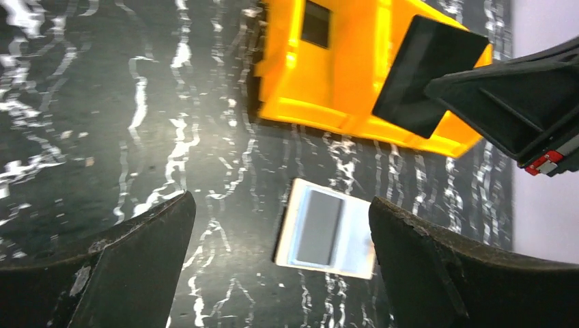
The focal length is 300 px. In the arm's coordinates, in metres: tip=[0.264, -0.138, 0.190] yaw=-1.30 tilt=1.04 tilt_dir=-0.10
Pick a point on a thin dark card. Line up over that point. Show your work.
Thin dark card: pixel (423, 75)
Going straight down, the gripper lands at: (190, 193)
Gap right in the picture ≈ 0.130 m
Gap up in the picture ≈ 0.093 m
Picture right, in the arm's axes = (cos(yaw), sin(yaw)) = (cos(-1.30), sin(-1.30)) = (0.267, -0.964)
Picture up, in the arm's axes = (-sin(yaw), cos(yaw)) = (0.964, 0.267)
Move = gap right × picture right + gap up × picture up = 0.130 × (0.267, -0.964) + 0.093 × (0.964, 0.267) = (0.124, -0.100) m
Target = tip + move = (0.264, -0.138) + (0.124, -0.100) = (0.388, -0.238) m
Length of the move = √(0.124² + (-0.100)²) = 0.159 m
Lined up already (within 0.02 m)? 0.159 ≥ 0.02, so no
